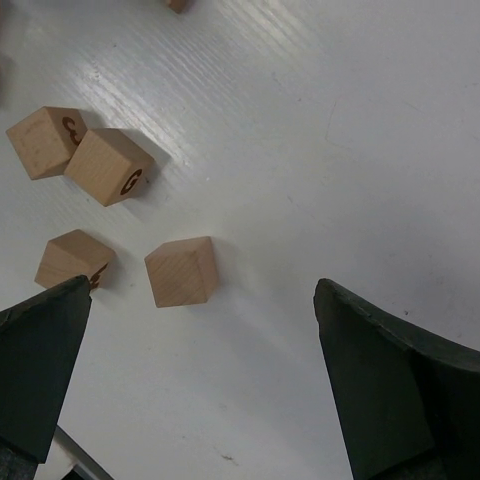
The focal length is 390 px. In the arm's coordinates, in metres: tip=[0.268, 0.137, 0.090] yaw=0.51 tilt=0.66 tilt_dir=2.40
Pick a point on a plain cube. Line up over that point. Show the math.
Plain cube: pixel (45, 140)
Spot straight below the gripper: (240, 236)
Gap right in the image: about -0.099 m
Gap up in the image: about 0.054 m
Image right, in the arm's axes = (cos(yaw), sin(yaw)) = (cos(0.51), sin(0.51)) = (0.873, 0.488)
Image up, in the arm's axes = (-sin(yaw), cos(yaw)) = (-0.488, 0.873)
Move = gap right * image right + gap up * image up = -0.099 * (0.873, 0.488) + 0.054 * (-0.488, 0.873) = (-0.113, -0.001) m
Goal = tip + move = (0.268, 0.137) + (-0.113, -0.001) = (0.155, 0.136) m
Length of the move = sqrt((-0.113)^2 + (-0.001)^2) = 0.113 m
Already lined up (within 0.02 m)? 0.113 >= 0.02, so no
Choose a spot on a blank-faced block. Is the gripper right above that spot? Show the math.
Blank-faced block: pixel (181, 267)
Spot straight below the gripper: (240, 236)
Gap right in the image: about -0.026 m
Gap up in the image: about -0.011 m
Image right, in the arm's axes = (cos(yaw), sin(yaw)) = (cos(0.51), sin(0.51)) = (0.873, 0.488)
Image up, in the arm's axes = (-sin(yaw), cos(yaw)) = (-0.488, 0.873)
Move = gap right * image right + gap up * image up = -0.026 * (0.873, 0.488) + (-0.011) * (-0.488, 0.873) = (-0.017, -0.022) m
Goal = tip + move = (0.268, 0.137) + (-0.017, -0.022) = (0.251, 0.115) m
Length of the move = sqrt((-0.017)^2 + (-0.022)^2) = 0.028 m
Lined up (within 0.02 m)? 0.028 >= 0.02, so no
